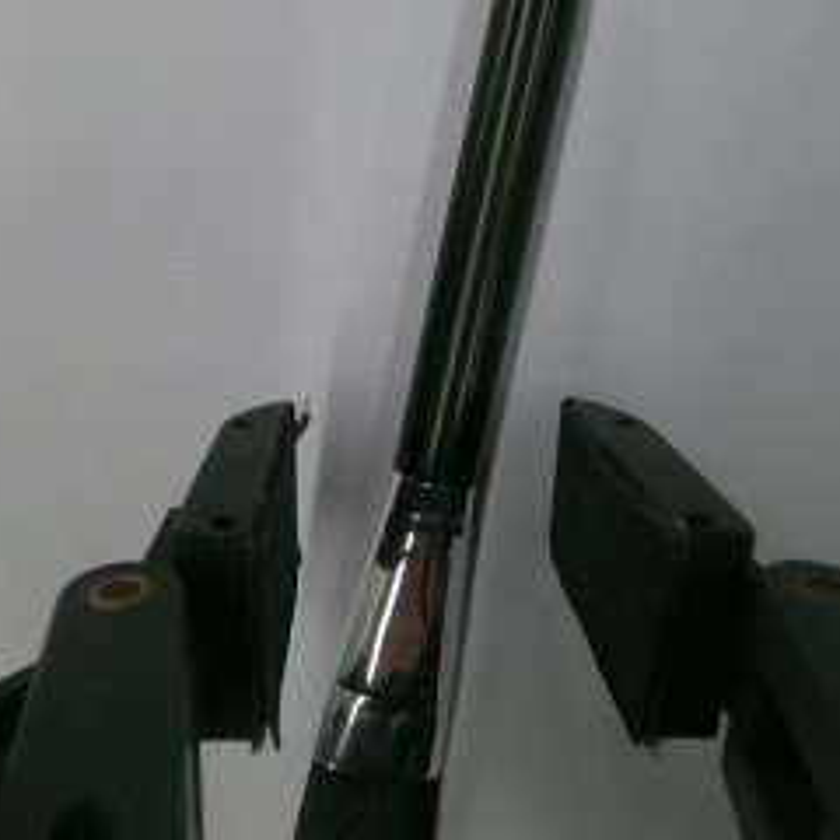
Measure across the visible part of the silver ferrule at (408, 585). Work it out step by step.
Actual size ≈ 3.8 cm
Opposite edges: (377, 773), (425, 483)
Apparent size = √((425 − 377)² + (773 − 483)²) = 294 px
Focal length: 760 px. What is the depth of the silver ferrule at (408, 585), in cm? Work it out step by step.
Depth = focal length × actual size ÷ apparent size = 760 × 3.8 ÷ 294 = 9.8 cm
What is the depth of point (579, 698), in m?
0.111
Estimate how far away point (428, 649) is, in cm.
10.2
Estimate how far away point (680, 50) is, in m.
0.100
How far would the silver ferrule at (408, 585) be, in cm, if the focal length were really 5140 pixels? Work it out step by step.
Depth = focal length × actual size ÷ apparent size = 5140 × 3.8 ÷ 294 = 66.4 cm
